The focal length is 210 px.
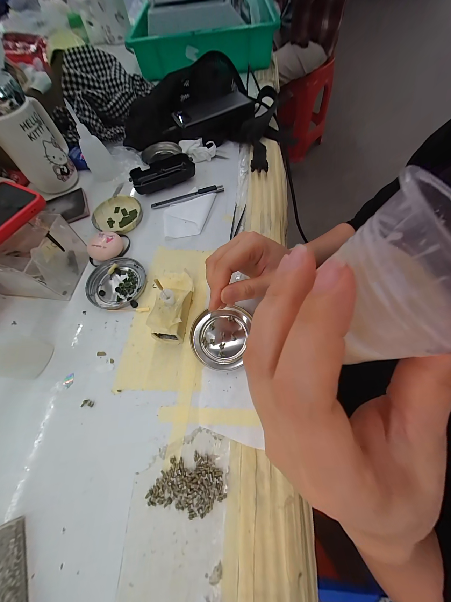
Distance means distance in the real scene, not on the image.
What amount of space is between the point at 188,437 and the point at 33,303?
0.900ft

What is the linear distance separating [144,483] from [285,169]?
0.504 m

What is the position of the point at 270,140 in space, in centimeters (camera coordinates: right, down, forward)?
(9.1, -32.1, 42.5)

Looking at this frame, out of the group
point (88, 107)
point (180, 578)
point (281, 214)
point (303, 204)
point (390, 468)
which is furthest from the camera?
point (303, 204)

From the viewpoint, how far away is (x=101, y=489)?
20.2cm

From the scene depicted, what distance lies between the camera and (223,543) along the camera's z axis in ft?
0.599

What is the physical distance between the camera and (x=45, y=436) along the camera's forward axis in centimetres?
22.2

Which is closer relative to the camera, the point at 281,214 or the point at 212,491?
the point at 212,491

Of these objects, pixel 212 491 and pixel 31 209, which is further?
pixel 31 209

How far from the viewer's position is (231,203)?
35.7 cm

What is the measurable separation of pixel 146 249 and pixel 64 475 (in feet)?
0.905

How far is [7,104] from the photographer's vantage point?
291 mm

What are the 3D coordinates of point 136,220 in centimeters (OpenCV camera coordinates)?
(-14.1, -12.8, 33.8)

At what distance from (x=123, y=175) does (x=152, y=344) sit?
327mm

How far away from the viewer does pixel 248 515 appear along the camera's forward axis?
18.5cm

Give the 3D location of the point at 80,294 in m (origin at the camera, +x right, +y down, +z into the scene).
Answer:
(-0.200, -0.008, 0.292)

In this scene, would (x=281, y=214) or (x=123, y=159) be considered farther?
(x=123, y=159)

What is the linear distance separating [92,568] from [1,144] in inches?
20.72

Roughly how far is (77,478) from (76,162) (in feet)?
1.647

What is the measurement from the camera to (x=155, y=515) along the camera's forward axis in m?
0.191

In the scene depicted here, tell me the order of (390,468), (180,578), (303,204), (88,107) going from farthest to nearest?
1. (303,204)
2. (88,107)
3. (180,578)
4. (390,468)

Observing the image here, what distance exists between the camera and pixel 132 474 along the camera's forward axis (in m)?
0.206

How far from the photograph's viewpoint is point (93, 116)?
1.285 feet
